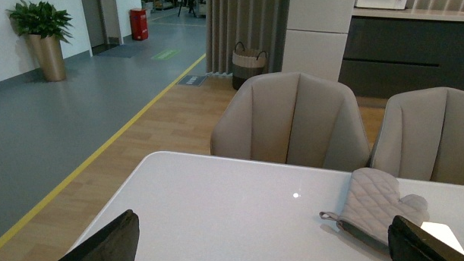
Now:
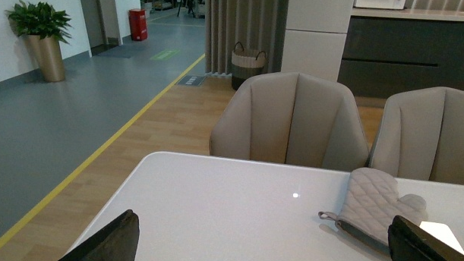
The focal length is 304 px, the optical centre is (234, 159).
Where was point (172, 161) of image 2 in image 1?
[172, 160]
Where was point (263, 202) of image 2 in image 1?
[264, 202]
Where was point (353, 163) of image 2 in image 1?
[354, 163]
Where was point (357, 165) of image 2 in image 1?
[358, 165]
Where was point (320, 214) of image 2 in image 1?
[322, 214]
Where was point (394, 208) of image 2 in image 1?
[395, 208]
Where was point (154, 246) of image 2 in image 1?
[155, 245]
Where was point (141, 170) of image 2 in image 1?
[142, 169]
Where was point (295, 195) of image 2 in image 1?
[295, 195]
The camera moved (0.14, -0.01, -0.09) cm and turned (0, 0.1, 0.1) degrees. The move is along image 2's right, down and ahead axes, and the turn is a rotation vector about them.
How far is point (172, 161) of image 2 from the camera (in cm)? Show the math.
Match in image 1: (172, 160)
Lens distortion: small
Corrected for the turn = (172, 160) rotated by (0, -0.1, -0.1) degrees = (171, 160)
Disparity in x = 171 - 172 = -1 px, too small to triangulate
Depth ≈ 80.7 cm
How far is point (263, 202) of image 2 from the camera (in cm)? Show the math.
Match in image 1: (264, 202)
Lens distortion: small
Corrected for the turn = (264, 202) rotated by (0, -0.1, -0.1) degrees = (264, 202)
Disparity in x = 264 - 263 = 1 px, too small to triangulate
Depth ≈ 65.8 cm
